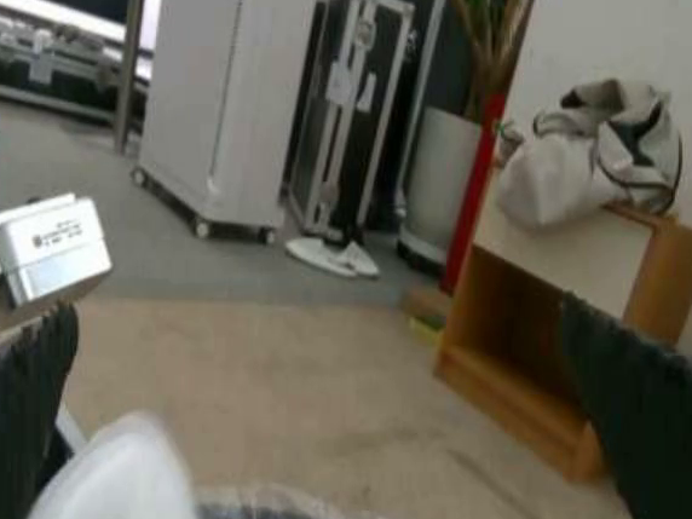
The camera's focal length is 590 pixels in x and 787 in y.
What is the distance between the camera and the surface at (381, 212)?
Approximately 9.1 ft

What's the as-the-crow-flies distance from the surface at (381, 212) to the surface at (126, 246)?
Approximately 4.6 ft

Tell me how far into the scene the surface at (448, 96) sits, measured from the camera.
Approximately 9.4 ft

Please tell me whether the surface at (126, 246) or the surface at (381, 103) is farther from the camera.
The surface at (381, 103)

